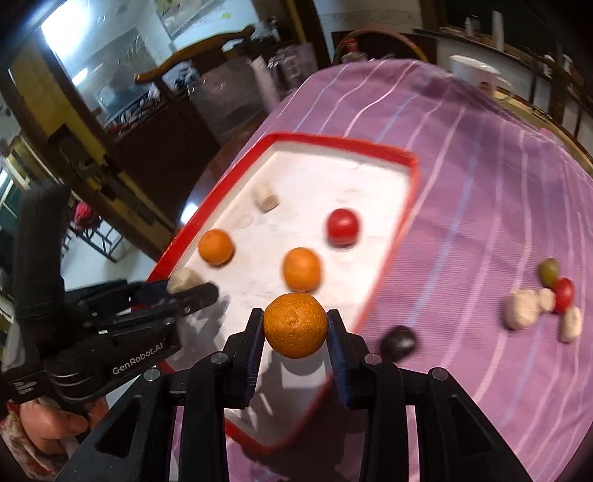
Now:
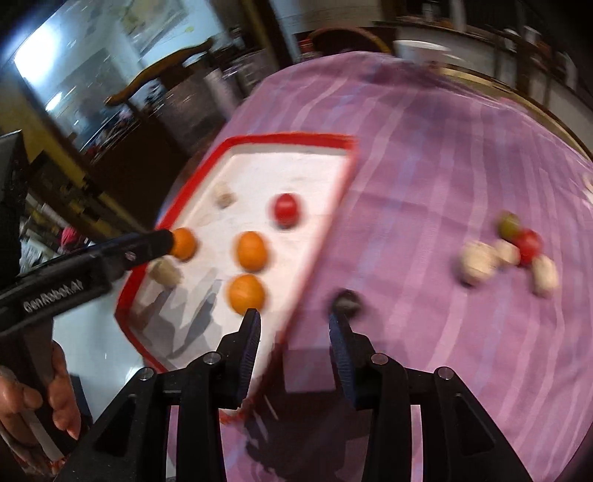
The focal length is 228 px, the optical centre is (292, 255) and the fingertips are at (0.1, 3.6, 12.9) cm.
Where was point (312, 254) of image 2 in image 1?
[370, 280]
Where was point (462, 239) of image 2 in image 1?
[510, 281]
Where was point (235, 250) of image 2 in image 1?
[282, 264]
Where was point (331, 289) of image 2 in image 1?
[388, 323]
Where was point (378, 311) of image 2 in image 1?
[430, 350]
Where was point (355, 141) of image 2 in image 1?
[416, 158]
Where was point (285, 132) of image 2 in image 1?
[338, 137]
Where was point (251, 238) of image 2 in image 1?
[303, 254]
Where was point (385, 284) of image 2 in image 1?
[439, 322]
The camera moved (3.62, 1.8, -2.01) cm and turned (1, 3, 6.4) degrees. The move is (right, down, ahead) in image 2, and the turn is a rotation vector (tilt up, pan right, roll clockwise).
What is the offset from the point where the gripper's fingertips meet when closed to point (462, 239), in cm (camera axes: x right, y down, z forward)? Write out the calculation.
Same point in image 1: (510, 281)
Lens distortion: too large to triangulate
Estimated depth: about 16.3 cm
Right of the camera: about 15.3 cm
Down from the camera: about -1.5 cm
From the fingertips = (right, down, depth) - fingertips = (15.3, -1.5, 16.3) - (0.1, 3.6, 12.9) = (15.2, -5.1, 3.4) cm
Between the fingers? no
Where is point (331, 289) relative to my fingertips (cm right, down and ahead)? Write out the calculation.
Same point in image 1: (388, 323)
Lens distortion: too large to triangulate
Estimated depth: about 18.0 cm
Right of the camera = (x - centre x) * depth / focal length = (331 - 292) * 18.0 / 228 = 3.1 cm
Down from the camera = (y - centre y) * depth / focal length = (289 - 255) * 18.0 / 228 = 2.7 cm
From the fingertips = (right, down, depth) - fingertips = (3.1, 2.7, 18.0) - (0.1, 3.6, 12.9) = (3.0, -0.9, 5.1) cm
Between the fingers? no
